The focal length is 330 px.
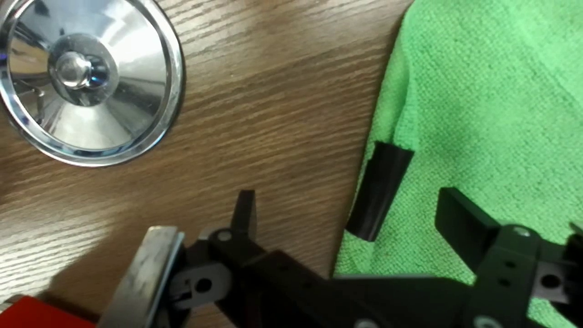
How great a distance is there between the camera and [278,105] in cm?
17.8

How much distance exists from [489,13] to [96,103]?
19.8 centimetres

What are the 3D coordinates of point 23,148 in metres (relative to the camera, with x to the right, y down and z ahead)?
(-0.150, -0.009, 0.187)

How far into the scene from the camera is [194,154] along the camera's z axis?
0.606 ft

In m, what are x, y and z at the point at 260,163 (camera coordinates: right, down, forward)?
(-0.017, -0.001, 0.185)

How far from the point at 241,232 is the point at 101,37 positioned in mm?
129

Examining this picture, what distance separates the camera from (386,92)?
162 millimetres

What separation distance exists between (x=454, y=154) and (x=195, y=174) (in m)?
0.139

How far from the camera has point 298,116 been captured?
0.179 meters

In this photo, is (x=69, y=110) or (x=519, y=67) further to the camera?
(x=69, y=110)

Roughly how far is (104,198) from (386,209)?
0.517 ft

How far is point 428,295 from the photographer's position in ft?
0.290

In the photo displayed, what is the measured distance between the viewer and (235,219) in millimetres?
128

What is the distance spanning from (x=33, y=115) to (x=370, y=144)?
180 millimetres

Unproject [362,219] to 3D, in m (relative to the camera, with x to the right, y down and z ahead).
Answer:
(0.036, 0.028, 0.174)

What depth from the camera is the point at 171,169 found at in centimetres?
18.7

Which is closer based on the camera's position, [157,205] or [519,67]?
[519,67]

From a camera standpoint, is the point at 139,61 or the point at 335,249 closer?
the point at 139,61

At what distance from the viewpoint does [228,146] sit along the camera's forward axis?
0.183 meters

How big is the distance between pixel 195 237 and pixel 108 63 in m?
0.105

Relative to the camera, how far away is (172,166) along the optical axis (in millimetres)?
187
